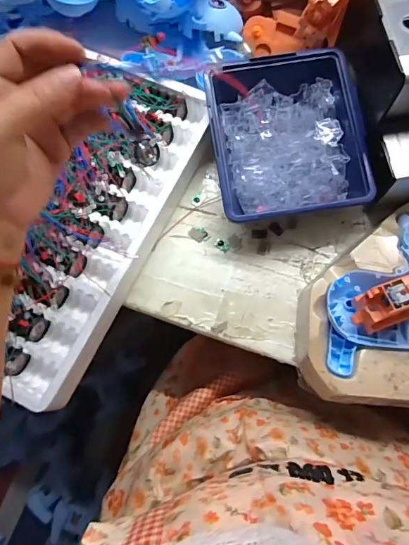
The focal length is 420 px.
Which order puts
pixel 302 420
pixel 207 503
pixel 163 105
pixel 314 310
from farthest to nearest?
pixel 163 105
pixel 302 420
pixel 314 310
pixel 207 503

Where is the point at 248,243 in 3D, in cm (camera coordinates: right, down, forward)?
(4.6, -3.1, 43.1)

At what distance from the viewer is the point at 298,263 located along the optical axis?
42.2 centimetres

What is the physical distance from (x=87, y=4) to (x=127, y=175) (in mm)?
201

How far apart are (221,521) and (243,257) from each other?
0.24 m

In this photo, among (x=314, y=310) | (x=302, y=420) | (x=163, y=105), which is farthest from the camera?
(x=163, y=105)

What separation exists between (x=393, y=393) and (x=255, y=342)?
126 millimetres

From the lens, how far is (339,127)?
40.5 centimetres

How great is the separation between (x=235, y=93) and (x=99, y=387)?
2.923 ft

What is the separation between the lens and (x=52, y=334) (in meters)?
0.42

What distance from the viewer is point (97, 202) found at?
0.42 meters

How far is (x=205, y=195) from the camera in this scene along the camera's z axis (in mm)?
451

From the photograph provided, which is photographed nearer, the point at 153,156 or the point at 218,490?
the point at 218,490

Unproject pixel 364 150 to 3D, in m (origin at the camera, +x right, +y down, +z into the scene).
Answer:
(0.154, -0.118, 0.384)

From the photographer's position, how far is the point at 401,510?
10.03 inches

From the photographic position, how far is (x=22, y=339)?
39.6 centimetres

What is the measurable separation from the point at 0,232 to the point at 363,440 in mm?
352

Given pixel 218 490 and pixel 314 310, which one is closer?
pixel 218 490

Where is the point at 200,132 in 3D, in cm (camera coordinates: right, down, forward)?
(-0.3, -14.6, 42.0)

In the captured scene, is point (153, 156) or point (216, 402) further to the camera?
point (216, 402)

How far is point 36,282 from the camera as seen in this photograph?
1.310 feet

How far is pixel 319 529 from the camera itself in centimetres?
23.8

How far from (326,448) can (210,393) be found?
14.9 cm
